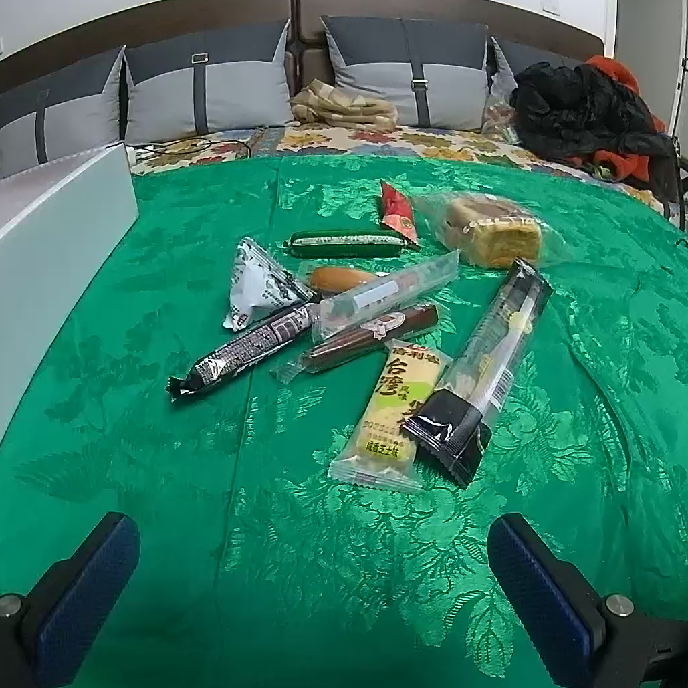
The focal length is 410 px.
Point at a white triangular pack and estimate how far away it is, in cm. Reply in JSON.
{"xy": [259, 283], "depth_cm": 27.1}
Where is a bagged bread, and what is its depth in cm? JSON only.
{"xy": [497, 229], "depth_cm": 30.3}
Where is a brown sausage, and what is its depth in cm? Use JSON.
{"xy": [373, 336], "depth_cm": 24.7}
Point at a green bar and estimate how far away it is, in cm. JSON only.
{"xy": [346, 244], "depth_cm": 33.7}
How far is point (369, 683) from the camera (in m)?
0.135
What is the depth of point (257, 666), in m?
0.141
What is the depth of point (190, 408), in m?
0.235
